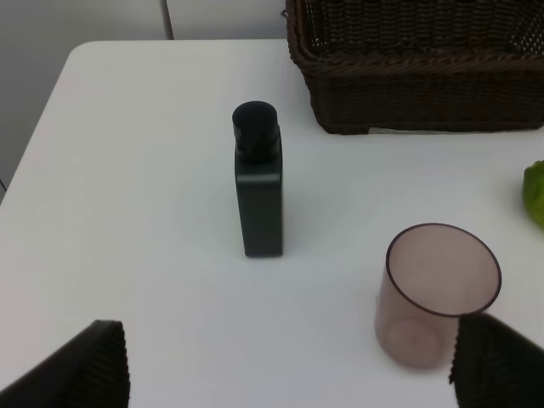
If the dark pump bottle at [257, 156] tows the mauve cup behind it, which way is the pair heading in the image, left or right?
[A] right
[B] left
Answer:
[B]
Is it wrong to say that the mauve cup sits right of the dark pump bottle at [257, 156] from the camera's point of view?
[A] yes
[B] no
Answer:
[B]
